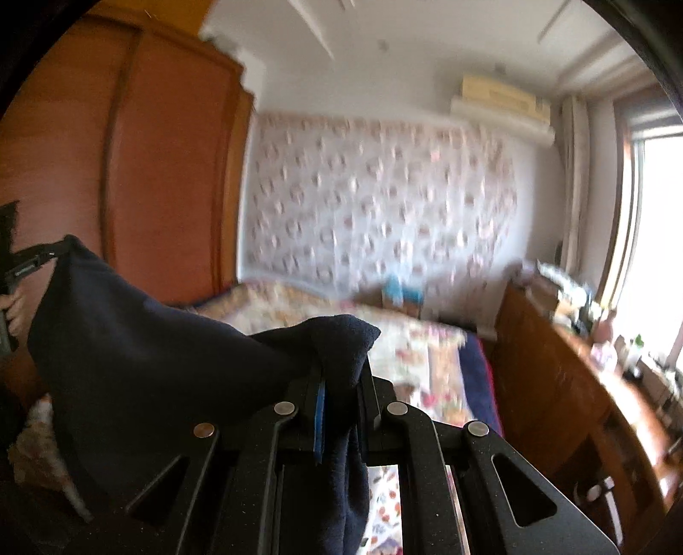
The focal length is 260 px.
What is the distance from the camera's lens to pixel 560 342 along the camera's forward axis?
3.318 ft

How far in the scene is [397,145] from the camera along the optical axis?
5.944 ft

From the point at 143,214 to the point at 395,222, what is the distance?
1748mm

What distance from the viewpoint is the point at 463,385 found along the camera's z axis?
1046 millimetres

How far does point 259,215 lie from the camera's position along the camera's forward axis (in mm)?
2235

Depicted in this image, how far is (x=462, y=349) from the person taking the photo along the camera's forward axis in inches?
51.62

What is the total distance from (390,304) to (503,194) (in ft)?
4.31

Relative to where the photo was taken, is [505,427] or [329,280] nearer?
[505,427]

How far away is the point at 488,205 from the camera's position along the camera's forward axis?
5.884 feet

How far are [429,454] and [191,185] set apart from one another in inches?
53.63

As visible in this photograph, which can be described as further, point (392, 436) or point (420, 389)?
point (420, 389)

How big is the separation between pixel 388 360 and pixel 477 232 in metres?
1.39

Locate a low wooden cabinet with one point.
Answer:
(567, 397)

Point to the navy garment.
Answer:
(140, 354)

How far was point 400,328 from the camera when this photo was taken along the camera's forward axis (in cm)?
144.6

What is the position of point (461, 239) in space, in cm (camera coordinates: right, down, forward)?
(98.1, -42.0, 193.0)

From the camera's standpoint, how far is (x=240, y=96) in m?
1.15

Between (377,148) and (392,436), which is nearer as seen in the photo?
(392,436)

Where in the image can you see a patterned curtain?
(384, 214)

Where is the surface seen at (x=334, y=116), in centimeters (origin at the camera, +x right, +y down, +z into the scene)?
(-4.3, -144.2, 183.0)
